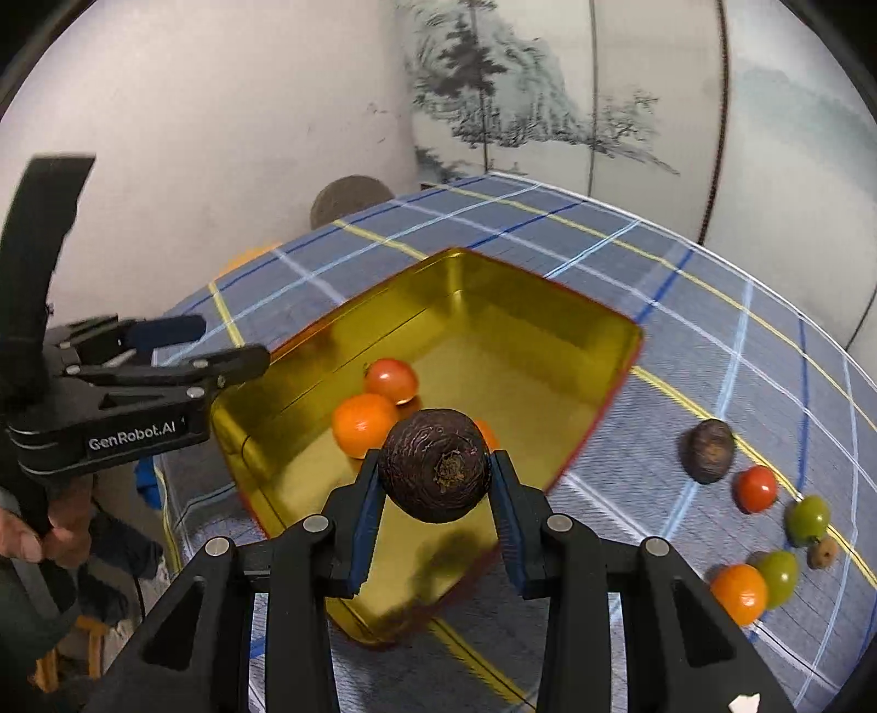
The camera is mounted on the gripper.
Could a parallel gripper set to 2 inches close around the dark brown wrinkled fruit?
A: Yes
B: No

A

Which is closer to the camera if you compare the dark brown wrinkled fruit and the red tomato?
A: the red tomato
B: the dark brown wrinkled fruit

B

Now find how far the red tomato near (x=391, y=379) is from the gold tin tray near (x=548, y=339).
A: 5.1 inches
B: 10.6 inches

A

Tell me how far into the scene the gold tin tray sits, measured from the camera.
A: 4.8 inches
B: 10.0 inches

B

